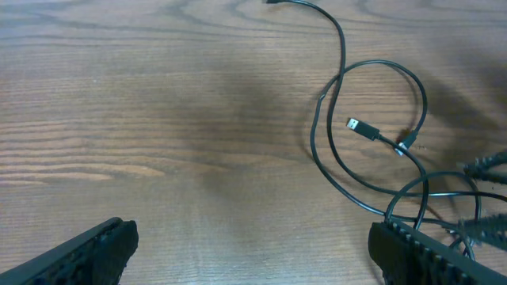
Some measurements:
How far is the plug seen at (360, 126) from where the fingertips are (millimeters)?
280
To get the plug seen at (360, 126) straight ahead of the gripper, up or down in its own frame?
down
